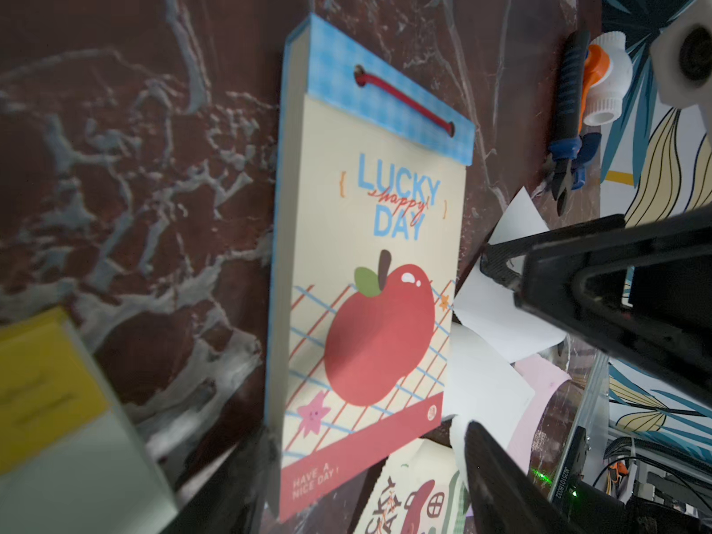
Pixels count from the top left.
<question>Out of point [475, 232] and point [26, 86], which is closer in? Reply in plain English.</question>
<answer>Point [26, 86] sits closer.</answer>
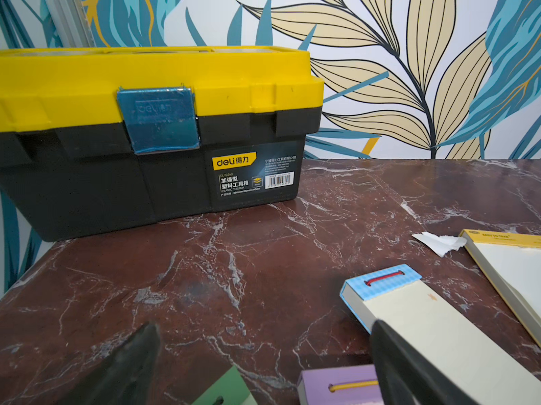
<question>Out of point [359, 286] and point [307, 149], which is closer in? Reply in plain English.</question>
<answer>Point [359, 286] sits closer.</answer>
